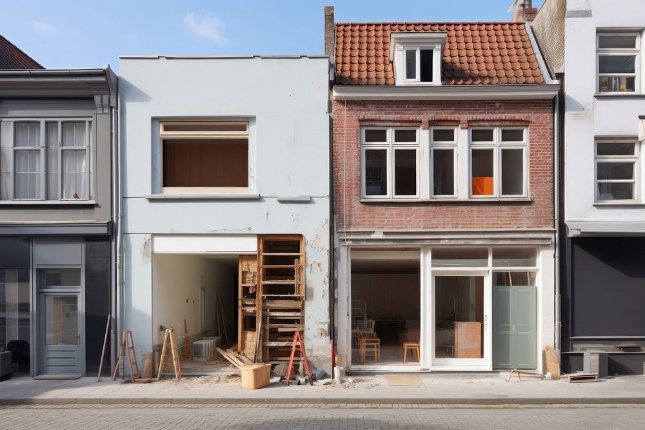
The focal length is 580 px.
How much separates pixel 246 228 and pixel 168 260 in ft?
7.73

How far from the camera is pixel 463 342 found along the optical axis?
44.5ft

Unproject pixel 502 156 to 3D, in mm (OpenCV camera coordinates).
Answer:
(4207, -1355, 13500)

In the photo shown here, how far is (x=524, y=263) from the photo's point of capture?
13516 millimetres

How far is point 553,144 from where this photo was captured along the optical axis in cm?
1330

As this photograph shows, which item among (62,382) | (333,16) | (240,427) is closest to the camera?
(240,427)

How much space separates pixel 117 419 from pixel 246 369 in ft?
9.32

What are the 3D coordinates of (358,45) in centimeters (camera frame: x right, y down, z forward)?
(94, -439, 1496)

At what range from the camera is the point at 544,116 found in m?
13.3

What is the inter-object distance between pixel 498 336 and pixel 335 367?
393 cm

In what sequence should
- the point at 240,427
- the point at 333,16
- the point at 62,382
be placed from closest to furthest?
the point at 240,427, the point at 62,382, the point at 333,16

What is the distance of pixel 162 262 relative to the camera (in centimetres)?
1395

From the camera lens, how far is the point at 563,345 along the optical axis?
13.1 m

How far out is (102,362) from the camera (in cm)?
1281

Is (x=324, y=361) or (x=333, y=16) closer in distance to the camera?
(x=324, y=361)

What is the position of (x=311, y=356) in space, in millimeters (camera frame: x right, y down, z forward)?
(-254, 3196, 13031)

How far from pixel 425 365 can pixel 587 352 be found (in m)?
3.56

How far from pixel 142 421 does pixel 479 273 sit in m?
8.05

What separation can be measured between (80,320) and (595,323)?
11.7 metres

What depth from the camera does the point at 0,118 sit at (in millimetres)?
13523

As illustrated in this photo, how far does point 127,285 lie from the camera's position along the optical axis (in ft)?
43.7

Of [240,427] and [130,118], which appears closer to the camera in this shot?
[240,427]

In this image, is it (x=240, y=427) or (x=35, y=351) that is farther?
(x=35, y=351)
